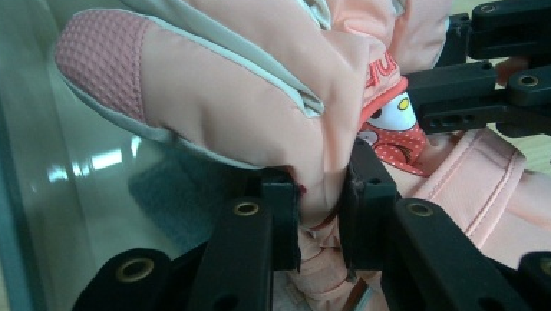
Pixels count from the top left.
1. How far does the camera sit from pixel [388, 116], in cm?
9 centimeters
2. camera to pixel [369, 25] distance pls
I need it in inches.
3 inches
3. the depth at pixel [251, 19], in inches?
3 inches
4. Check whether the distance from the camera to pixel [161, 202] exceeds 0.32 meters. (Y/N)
N
